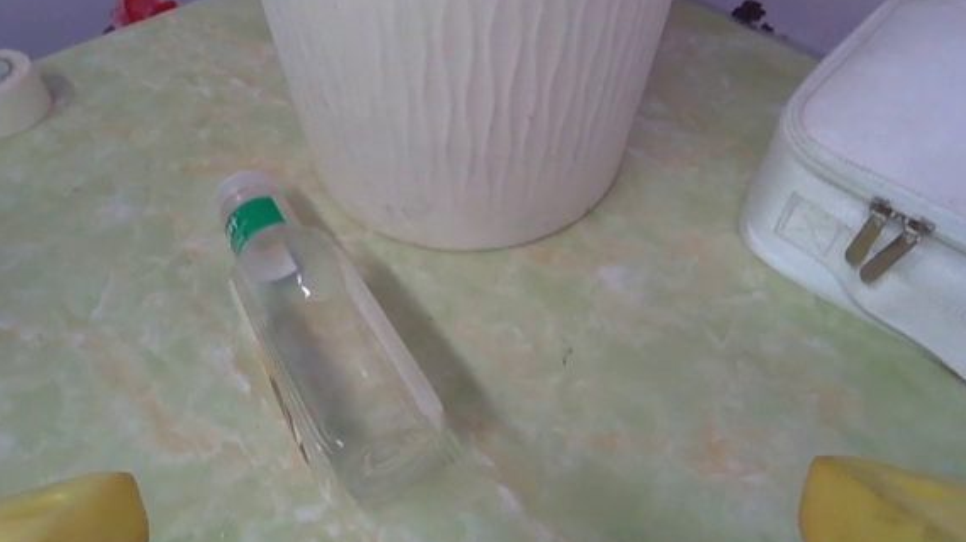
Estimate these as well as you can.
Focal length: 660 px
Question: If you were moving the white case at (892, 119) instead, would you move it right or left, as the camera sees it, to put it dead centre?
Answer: left

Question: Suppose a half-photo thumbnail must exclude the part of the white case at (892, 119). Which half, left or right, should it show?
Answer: left

